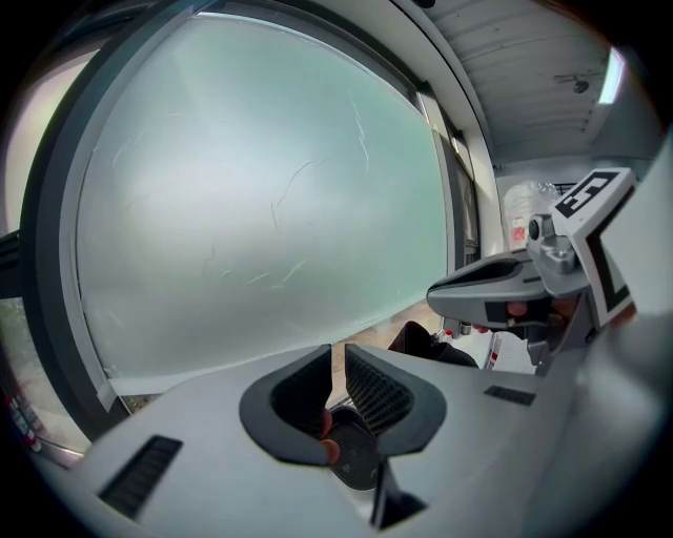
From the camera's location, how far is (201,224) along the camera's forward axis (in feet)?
0.834

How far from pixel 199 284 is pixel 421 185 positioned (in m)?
0.973

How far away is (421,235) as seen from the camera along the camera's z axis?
72.9 centimetres

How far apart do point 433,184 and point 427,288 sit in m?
0.636

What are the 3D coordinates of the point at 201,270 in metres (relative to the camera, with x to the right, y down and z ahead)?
(-0.272, 0.006, 0.260)

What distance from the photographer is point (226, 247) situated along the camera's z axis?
28.6 centimetres

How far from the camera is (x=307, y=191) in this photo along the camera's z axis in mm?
382

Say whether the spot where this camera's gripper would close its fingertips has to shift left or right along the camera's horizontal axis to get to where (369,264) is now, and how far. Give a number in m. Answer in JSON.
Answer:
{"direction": "right", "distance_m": 0.098}

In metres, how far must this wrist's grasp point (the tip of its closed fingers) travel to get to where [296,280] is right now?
0.290

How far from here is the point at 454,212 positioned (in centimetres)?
90.6

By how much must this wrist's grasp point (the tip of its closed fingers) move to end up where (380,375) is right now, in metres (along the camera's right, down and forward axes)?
(0.014, 0.002, -0.040)

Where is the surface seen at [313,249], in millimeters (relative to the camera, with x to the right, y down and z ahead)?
(-61, -46, 401)

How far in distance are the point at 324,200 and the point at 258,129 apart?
25.2cm

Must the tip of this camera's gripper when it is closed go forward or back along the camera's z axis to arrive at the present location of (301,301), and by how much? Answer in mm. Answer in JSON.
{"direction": "forward", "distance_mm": 278}

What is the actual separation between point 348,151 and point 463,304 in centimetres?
53.6

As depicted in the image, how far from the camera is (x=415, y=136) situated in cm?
71.4

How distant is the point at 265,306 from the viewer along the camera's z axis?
33.8cm

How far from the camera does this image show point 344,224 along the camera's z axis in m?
0.452

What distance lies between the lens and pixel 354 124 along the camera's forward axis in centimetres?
45.9

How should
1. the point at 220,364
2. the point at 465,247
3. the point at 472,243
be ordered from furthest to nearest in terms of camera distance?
the point at 472,243 > the point at 465,247 > the point at 220,364

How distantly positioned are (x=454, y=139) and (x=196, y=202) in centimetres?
248.8

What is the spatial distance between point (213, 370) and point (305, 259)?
0.348m

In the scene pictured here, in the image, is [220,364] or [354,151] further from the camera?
[354,151]

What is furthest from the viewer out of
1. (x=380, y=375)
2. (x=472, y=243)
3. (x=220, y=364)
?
(x=472, y=243)

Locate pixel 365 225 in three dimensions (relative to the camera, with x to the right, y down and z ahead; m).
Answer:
(0.089, -0.137, 0.500)

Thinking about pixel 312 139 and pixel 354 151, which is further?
pixel 354 151

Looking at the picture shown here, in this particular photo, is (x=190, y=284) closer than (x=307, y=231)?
Yes
